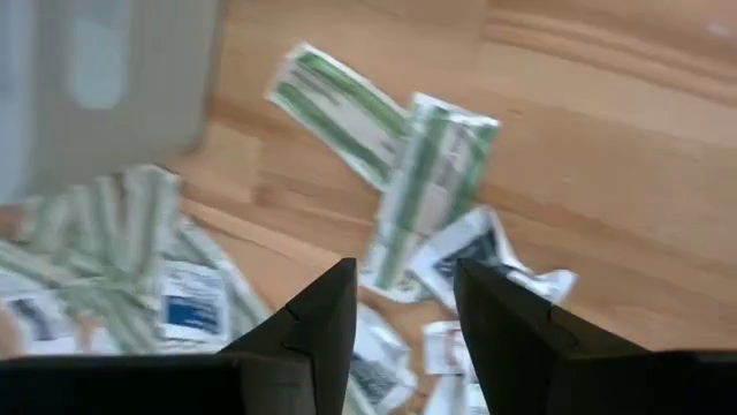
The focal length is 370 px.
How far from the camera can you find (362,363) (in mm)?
188

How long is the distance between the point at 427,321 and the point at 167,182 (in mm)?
156

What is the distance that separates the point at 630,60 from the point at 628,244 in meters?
0.067

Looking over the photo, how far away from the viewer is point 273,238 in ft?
0.623

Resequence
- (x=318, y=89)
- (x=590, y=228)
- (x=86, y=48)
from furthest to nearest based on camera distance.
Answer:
1. (x=318, y=89)
2. (x=590, y=228)
3. (x=86, y=48)

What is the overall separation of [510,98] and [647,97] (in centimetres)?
4.5

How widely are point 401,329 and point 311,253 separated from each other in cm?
5.7

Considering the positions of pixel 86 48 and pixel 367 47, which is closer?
pixel 86 48

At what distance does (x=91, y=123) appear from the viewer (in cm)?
12.8

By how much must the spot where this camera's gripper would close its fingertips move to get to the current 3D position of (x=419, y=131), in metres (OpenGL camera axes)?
(0.008, 0.050, -0.045)

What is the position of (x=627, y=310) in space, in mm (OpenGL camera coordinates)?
(99, -40, -146)

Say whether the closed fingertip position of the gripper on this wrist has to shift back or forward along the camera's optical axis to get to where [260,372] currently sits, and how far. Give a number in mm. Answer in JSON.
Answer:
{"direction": "back", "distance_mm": 70}

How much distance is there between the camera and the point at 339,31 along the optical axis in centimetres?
15.5

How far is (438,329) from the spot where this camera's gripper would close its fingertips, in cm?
7.7

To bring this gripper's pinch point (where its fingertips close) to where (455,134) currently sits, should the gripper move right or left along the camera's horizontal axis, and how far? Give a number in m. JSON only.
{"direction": "right", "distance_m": 0.021}

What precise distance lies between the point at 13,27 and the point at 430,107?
129 mm

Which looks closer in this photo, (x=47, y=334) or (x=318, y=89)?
(x=318, y=89)

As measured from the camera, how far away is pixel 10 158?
0.371 feet

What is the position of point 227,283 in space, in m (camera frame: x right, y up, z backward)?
(-0.082, -0.041, -0.205)

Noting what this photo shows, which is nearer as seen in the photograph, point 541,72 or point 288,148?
point 541,72

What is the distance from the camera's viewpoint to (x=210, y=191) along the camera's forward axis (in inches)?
7.69

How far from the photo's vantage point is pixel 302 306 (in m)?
0.074

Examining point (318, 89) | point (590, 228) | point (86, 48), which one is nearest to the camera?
point (86, 48)

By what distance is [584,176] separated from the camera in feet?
0.458

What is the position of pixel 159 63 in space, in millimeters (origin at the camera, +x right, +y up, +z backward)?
(-86, 58, -147)

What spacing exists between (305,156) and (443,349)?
4.38 inches

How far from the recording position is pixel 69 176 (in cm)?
13.1
